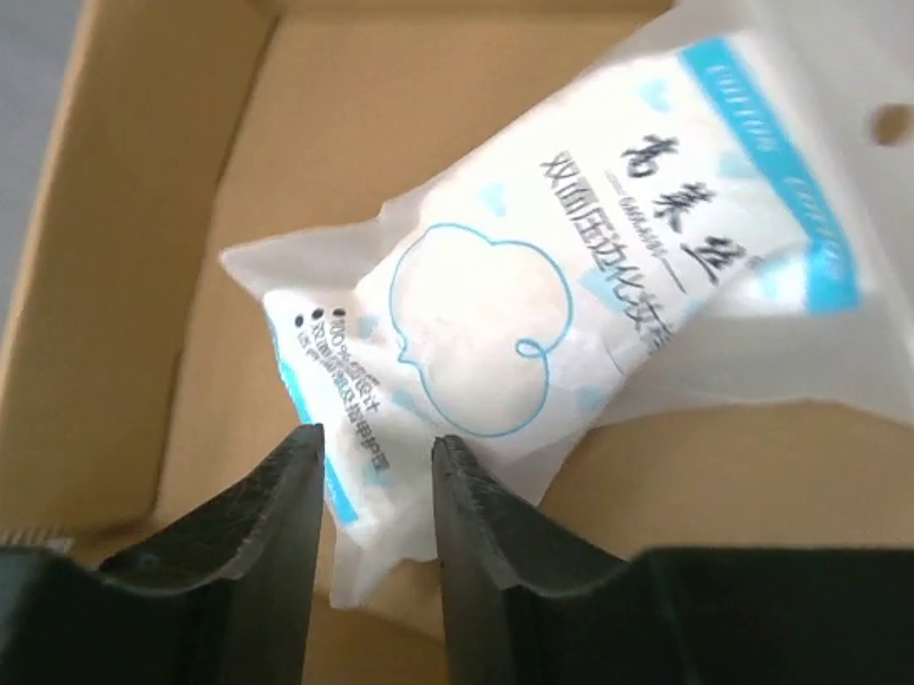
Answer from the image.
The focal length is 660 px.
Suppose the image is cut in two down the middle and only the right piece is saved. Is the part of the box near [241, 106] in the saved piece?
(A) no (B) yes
A
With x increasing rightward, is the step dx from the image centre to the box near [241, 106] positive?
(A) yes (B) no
B
